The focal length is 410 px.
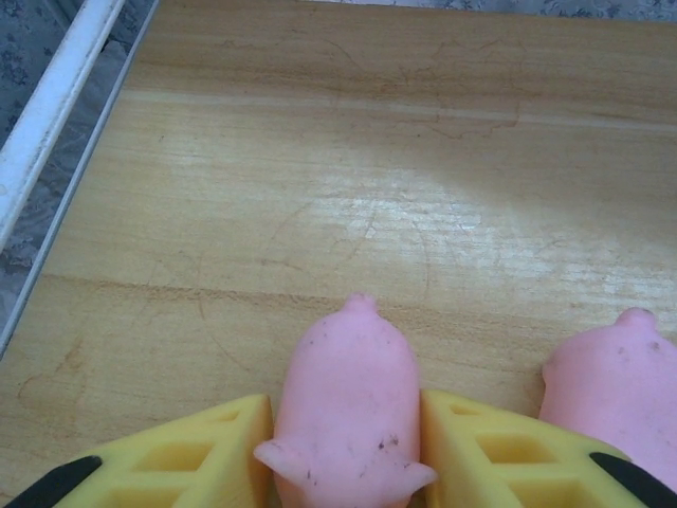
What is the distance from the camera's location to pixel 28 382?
0.105m

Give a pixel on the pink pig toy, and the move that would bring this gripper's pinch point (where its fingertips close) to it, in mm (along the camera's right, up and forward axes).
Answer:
(349,414), offset (1, 5, -16)

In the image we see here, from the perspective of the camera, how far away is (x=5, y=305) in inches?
18.33

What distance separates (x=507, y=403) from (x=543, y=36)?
135 mm

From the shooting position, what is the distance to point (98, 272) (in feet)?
0.386

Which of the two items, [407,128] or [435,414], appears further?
[407,128]

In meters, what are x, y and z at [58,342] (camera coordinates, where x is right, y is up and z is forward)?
(-0.075, -0.024, 0.110)

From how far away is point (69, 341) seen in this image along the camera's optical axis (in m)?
0.110

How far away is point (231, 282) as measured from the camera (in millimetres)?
116

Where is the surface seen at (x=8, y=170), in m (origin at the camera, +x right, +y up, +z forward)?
(-0.083, 0.021, 0.102)

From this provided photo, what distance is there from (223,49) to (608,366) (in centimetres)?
15.7

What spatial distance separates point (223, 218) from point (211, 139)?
0.102 ft

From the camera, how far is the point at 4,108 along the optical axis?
1.911 ft

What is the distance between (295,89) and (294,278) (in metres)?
0.071

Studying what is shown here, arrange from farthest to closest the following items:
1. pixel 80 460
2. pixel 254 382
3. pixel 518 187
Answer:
pixel 518 187 → pixel 254 382 → pixel 80 460

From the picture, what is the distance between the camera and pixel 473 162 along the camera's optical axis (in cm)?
13.1

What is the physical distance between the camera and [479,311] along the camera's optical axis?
0.111m

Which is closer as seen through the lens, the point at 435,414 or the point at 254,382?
the point at 435,414
